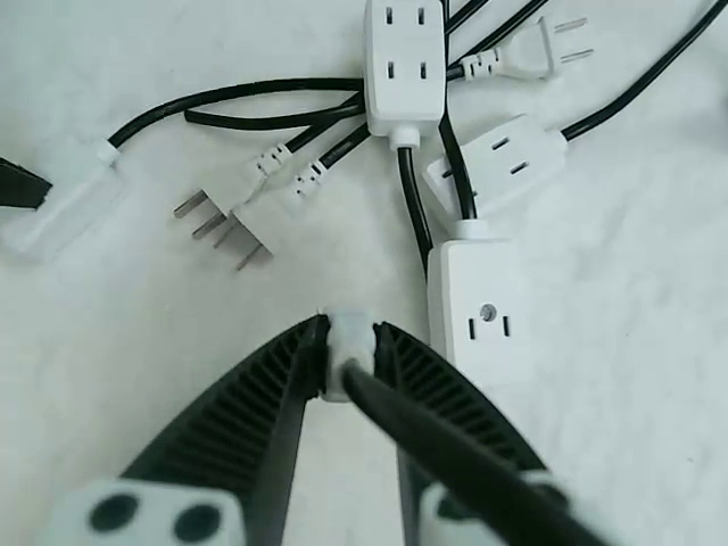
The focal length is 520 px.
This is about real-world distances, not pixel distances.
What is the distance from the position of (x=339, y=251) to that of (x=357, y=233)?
0.035 ft

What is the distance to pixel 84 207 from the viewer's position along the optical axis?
22.5 cm

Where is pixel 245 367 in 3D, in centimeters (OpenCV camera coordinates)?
(-2.4, 2.2, 11.0)

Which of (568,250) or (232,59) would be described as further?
(232,59)

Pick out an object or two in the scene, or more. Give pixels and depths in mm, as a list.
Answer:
- small white plug [345, 338]: 123 mm
- two-socket block [405, 58]: 195 mm
- smaller socket [502, 159]: 195 mm
- white outlet block [478, 302]: 174 mm

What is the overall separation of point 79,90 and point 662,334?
0.915ft

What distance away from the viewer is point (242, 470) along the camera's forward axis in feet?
0.274

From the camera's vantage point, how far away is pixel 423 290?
0.669ft

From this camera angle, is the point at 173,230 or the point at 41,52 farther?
the point at 41,52

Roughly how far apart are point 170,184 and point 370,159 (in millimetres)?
90

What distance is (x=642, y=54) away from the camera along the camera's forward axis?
0.726 ft

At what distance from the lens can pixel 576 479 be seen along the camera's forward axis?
180 millimetres

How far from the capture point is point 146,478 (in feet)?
0.261

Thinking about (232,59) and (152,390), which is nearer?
(152,390)

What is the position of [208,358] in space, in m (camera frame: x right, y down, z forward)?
(-0.059, 0.037, 0.206)

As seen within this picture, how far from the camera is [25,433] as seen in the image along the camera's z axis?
0.205 metres

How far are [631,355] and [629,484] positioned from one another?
0.044m

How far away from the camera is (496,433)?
0.092m
